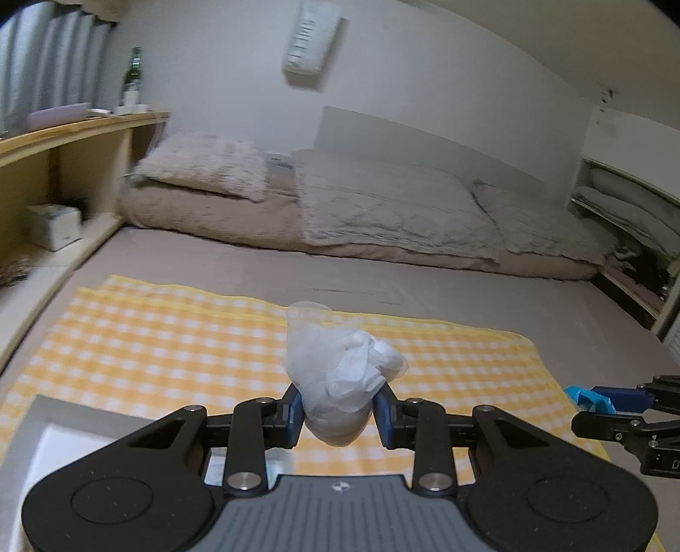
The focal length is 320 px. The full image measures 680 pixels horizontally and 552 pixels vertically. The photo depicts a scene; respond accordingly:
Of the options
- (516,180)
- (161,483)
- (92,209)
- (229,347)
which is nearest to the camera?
(161,483)

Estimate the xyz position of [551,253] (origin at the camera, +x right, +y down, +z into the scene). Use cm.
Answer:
(87.0, -11.4, 113.1)

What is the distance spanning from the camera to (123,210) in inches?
28.83

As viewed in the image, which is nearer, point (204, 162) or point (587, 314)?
point (204, 162)

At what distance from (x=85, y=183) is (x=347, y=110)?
916 millimetres

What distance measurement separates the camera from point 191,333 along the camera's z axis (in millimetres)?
485

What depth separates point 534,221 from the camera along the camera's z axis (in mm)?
1159

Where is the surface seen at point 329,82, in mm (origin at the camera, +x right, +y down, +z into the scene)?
(-40, -713, 1033)

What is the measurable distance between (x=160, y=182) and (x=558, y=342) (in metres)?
1.186

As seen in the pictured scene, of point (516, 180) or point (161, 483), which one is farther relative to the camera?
point (516, 180)

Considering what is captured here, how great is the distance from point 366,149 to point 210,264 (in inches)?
30.52

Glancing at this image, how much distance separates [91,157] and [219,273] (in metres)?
0.545

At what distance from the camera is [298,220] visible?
34.59 inches

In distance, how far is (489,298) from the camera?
0.883 meters

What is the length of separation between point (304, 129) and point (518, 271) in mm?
953

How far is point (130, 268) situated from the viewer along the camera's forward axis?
594 millimetres

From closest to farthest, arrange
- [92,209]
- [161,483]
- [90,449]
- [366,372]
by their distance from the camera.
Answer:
[161,483] → [366,372] → [90,449] → [92,209]

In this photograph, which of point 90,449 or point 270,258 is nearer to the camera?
point 90,449

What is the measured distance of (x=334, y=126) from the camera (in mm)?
1118

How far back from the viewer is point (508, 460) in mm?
56

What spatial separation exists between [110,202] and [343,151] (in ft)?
2.715

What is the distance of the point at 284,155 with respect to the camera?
111.6 centimetres

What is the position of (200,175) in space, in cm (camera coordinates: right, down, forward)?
(-37.1, -27.7, 78.1)
